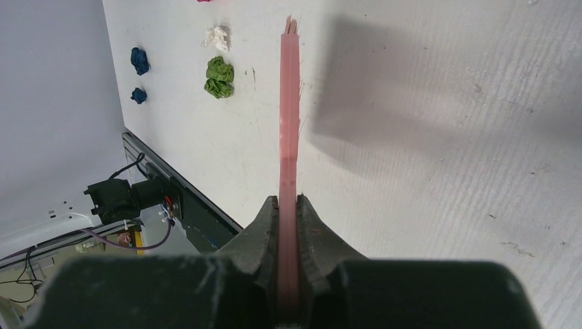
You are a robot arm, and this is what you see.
Tell me the distance between the camera and point x=49, y=144. Report lengths in centimeters. Answer: 76.6 centimetres
Tell me the distance between the camera and point x=494, y=84. Report lengths in centimeters. Answer: 17.6 centimetres
Tell me the distance between the camera and point x=136, y=85. Report lengths in centimeters. Answer: 67.6 centimetres
